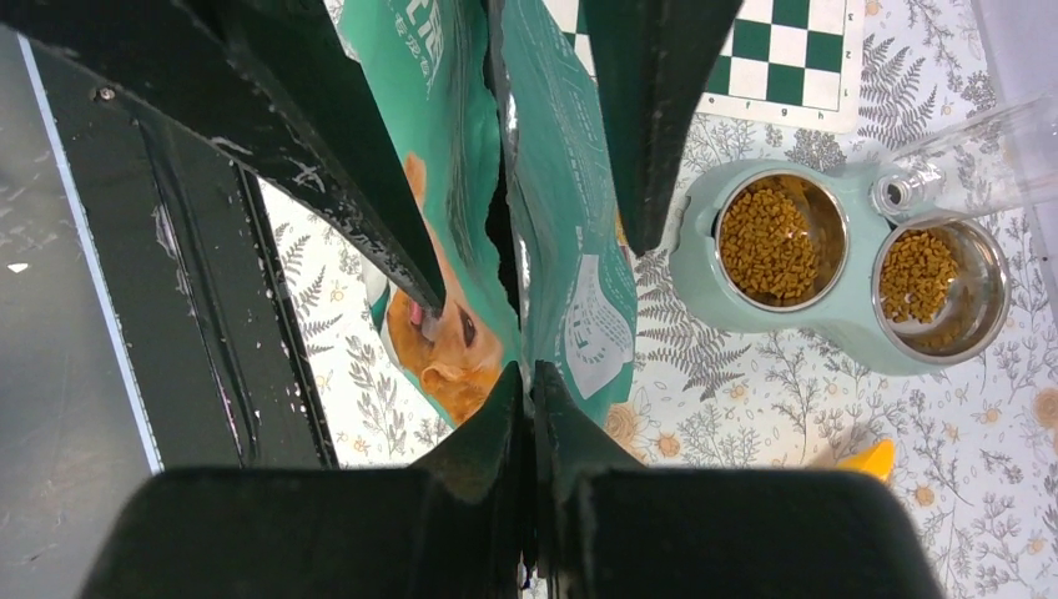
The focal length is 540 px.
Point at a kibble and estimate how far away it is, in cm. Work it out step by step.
Position in the image: (769, 255)
Opposite edges: (752, 184), (780, 300)
Apparent span = √((780 − 752)² + (300 − 184)²) = 119 px
Real span ≈ 10.3 cm
Depth = focal length × real span ÷ apparent span = 540 × 10.3 ÷ 119 = 46.7 cm
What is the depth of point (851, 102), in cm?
51.4
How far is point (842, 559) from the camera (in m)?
0.03
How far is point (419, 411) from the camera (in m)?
0.46
